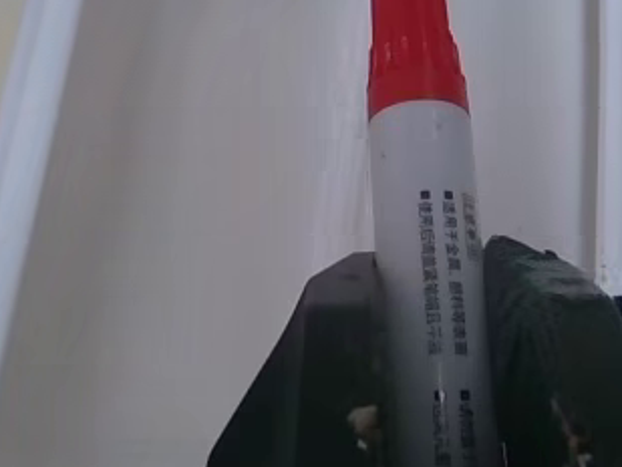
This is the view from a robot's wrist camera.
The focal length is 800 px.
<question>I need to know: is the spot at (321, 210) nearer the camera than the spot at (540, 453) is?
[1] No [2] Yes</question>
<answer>1</answer>
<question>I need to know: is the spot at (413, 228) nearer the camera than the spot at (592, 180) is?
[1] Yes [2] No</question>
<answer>1</answer>
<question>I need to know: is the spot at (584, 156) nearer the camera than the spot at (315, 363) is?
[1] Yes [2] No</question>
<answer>2</answer>
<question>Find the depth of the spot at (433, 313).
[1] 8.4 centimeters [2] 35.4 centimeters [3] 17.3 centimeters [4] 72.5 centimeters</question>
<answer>1</answer>
